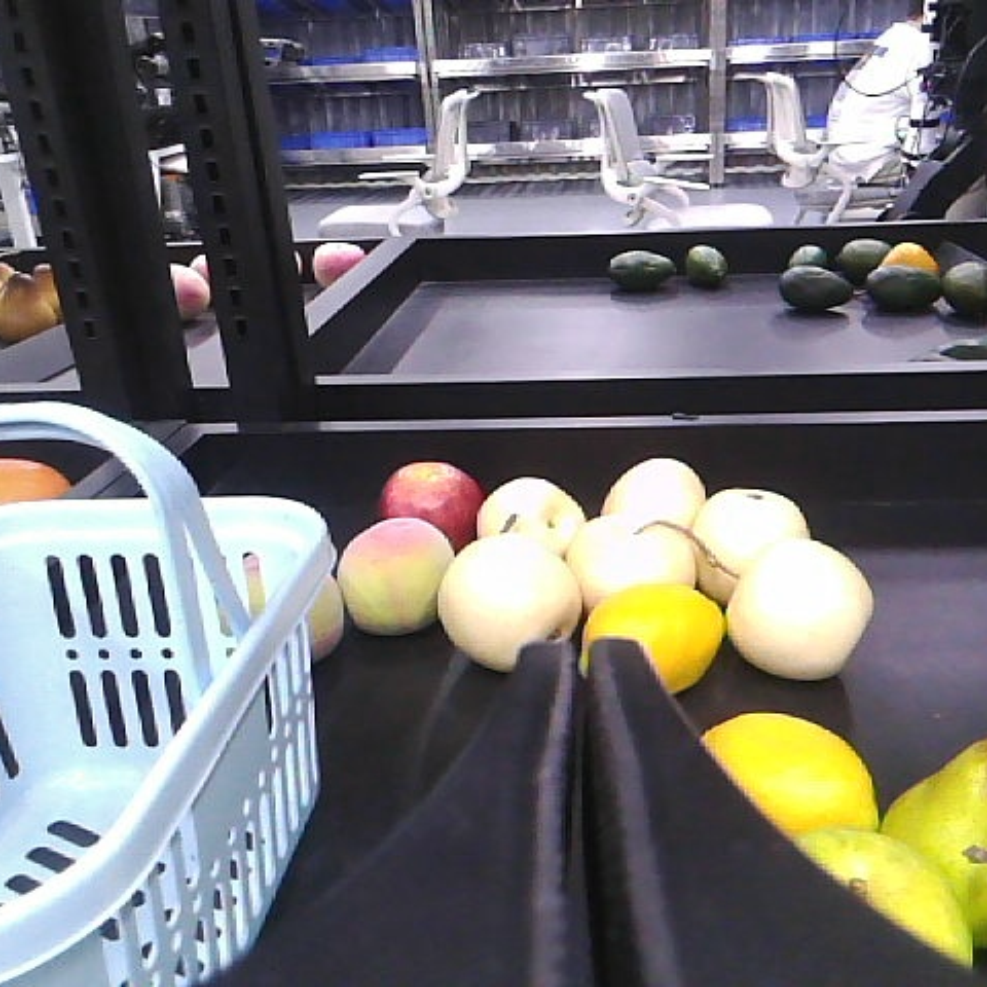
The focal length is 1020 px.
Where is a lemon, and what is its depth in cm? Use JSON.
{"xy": [675, 622], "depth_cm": 56.8}
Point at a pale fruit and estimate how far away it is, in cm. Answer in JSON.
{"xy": [805, 601], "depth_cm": 56.6}
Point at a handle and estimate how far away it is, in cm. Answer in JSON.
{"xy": [35, 420], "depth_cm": 32.5}
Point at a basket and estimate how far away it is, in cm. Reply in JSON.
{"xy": [118, 749], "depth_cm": 53.5}
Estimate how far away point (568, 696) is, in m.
0.100
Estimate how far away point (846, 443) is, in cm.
79.6
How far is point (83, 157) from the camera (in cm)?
81.5
